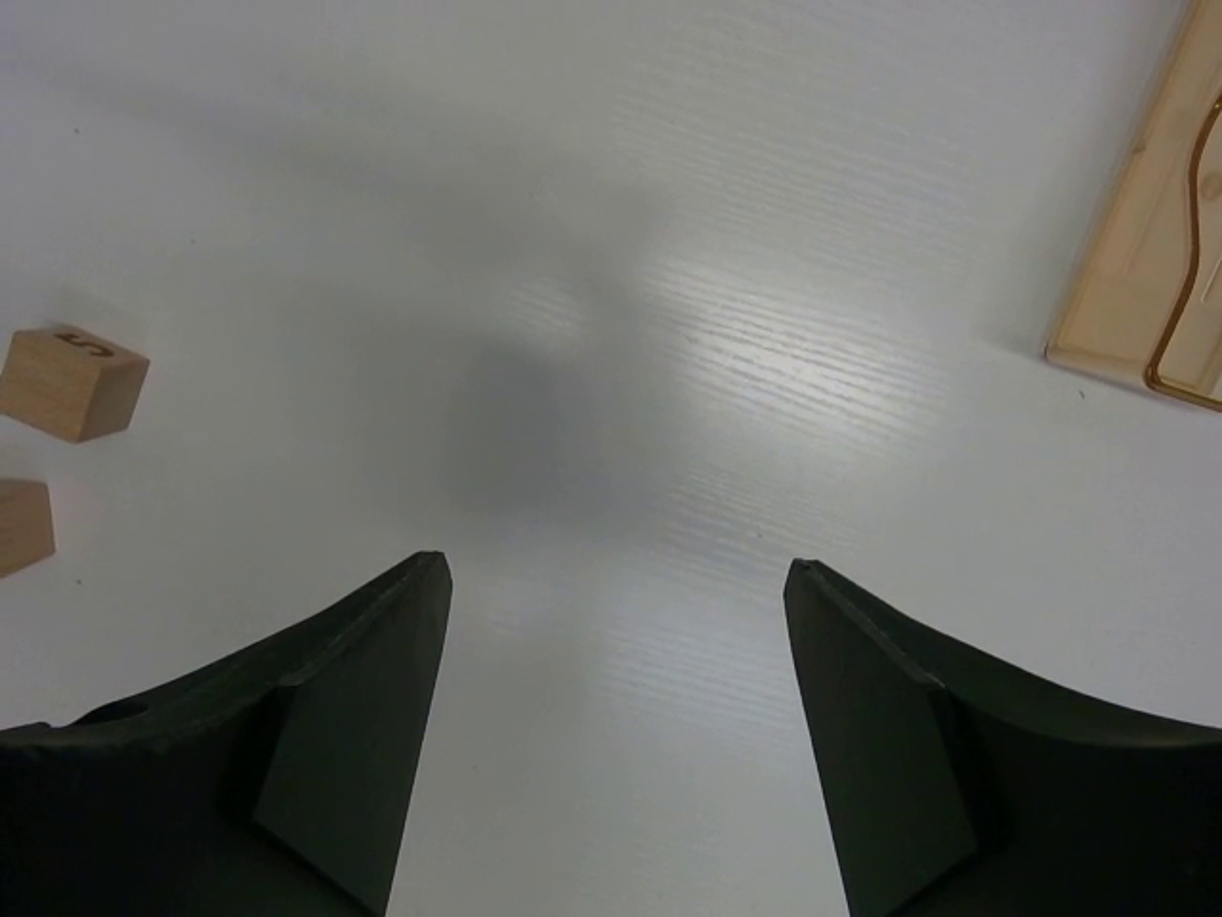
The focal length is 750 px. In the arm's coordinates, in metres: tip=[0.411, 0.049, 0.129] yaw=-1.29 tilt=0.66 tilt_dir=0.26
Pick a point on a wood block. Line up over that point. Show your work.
Wood block: pixel (69, 383)
Going straight down, the gripper lands at: (609, 451)
Offset right in the picture ≈ -0.184 m
Offset up in the picture ≈ 0.031 m
Picture right, in the arm's axes = (cos(yaw), sin(yaw)) = (cos(-1.29), sin(-1.29)) = (0.277, -0.961)
Picture up, in the arm's axes = (-sin(yaw), cos(yaw)) = (0.961, 0.277)
Move = offset right × picture right + offset up × picture up = -0.184 × (0.277, -0.961) + 0.031 × (0.961, 0.277) = (-0.021, 0.185) m
New position = tip + move = (0.411, 0.049) + (-0.021, 0.185) = (0.390, 0.234) m
Length of the move = √((-0.021)² + 0.185²) = 0.186 m
Lined up already (within 0.02 m)? 0.186 ≥ 0.02, so no
